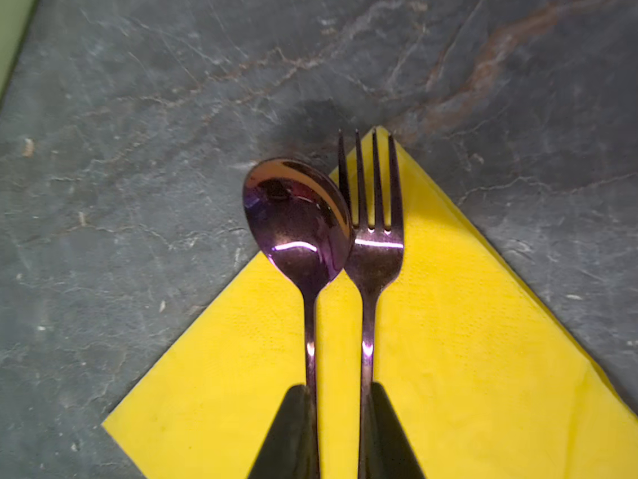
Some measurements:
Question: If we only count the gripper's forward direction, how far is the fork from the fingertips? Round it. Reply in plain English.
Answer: Something like 6 cm.

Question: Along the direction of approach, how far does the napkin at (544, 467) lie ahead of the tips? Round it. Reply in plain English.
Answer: About 2 cm.

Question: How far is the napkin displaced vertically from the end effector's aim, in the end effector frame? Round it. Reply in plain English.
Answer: Roughly 6 cm down.

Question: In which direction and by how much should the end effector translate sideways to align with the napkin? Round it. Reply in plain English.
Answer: 8 cm right.

